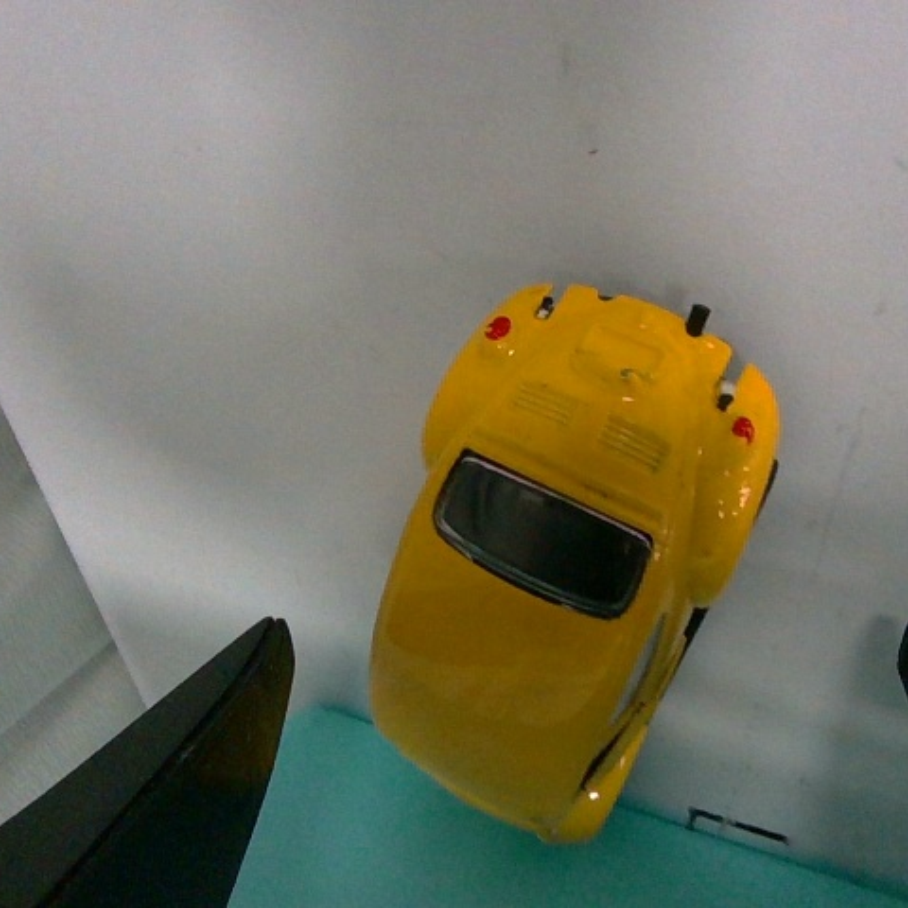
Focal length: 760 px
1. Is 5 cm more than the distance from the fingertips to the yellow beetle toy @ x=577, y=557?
Yes
